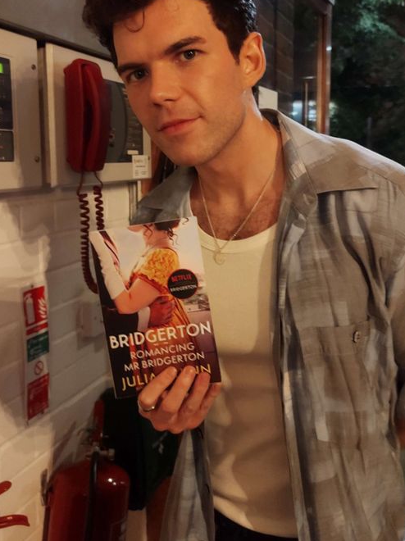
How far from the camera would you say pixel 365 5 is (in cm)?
813

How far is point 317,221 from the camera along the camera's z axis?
1.13m

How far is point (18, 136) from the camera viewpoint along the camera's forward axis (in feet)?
4.20

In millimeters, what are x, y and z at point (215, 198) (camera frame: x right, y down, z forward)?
(29, -164, 1322)

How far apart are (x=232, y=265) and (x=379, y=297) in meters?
0.30

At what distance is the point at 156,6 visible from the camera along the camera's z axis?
110 cm

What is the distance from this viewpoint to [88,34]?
146 centimetres

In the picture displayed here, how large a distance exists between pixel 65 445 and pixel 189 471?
1.41 ft

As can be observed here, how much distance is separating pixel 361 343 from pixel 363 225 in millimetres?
229

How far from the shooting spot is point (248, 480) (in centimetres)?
132

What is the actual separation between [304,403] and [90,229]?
79 cm

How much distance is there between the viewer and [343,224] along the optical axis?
3.66 feet

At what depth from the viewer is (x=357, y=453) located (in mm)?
1175

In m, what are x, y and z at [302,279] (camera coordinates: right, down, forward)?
(0.19, 0.02, 1.13)

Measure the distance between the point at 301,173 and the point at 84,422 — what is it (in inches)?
39.7

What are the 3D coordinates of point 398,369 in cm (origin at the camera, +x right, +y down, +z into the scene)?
(40, 20, 122)

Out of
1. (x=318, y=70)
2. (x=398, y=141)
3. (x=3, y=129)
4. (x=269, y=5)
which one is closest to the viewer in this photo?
(x=3, y=129)

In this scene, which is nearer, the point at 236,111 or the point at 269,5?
the point at 236,111

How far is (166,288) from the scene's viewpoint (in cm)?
101

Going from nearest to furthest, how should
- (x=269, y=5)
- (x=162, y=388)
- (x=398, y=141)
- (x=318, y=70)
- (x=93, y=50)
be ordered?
(x=162, y=388) → (x=93, y=50) → (x=269, y=5) → (x=318, y=70) → (x=398, y=141)

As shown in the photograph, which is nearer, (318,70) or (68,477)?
(68,477)

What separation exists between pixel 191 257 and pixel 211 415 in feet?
1.61

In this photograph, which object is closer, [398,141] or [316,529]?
[316,529]
